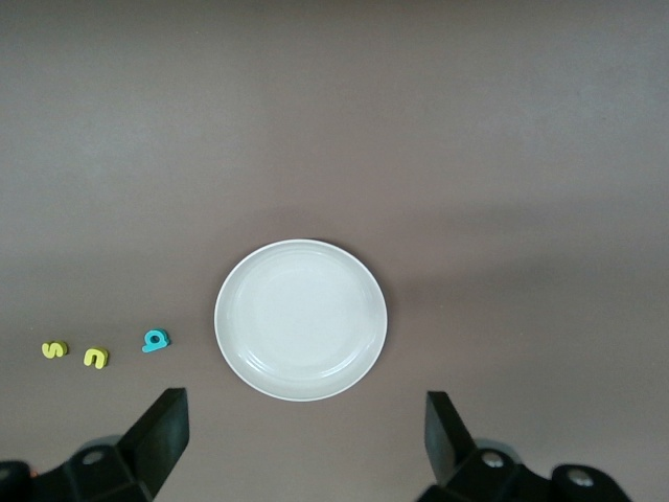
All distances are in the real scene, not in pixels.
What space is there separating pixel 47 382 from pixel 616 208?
72.6cm

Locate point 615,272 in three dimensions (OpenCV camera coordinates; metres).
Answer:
(0.337, 0.024, 0.486)

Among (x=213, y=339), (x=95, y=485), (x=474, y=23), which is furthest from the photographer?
(x=213, y=339)

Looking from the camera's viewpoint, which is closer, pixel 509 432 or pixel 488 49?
pixel 488 49

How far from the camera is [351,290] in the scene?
48.0 cm

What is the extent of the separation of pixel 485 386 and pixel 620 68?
15.68 inches

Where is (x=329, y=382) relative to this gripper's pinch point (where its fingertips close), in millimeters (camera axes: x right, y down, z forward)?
(2, 100, 333)

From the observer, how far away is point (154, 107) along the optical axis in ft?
1.440

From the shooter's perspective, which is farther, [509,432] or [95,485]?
[509,432]

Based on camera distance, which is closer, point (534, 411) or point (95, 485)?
point (95, 485)

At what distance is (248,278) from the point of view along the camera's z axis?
47.2 centimetres

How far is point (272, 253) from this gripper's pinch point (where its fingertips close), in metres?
0.311

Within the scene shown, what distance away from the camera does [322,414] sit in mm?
520

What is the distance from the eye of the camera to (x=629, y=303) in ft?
1.622

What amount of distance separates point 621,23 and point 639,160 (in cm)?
14.9

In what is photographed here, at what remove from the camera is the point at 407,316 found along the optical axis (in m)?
0.494

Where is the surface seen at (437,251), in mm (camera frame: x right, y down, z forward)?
(118, -1, 478)

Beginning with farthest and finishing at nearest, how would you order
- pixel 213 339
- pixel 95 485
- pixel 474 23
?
pixel 213 339 > pixel 474 23 > pixel 95 485

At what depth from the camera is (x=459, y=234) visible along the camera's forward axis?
474mm

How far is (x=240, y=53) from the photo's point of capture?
42.9 centimetres

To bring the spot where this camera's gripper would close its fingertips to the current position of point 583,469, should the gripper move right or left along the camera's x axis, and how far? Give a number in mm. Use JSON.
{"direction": "right", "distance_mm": 71}

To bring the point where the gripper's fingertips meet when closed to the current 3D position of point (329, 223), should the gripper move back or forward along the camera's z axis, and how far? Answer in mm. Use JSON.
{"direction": "forward", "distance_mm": 305}

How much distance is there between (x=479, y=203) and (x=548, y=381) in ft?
0.821

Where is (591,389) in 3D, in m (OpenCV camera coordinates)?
(0.328, 0.177, 0.517)

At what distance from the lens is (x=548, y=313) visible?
49.5 cm

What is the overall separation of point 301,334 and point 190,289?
0.143 meters

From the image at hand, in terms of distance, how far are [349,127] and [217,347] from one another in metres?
0.307
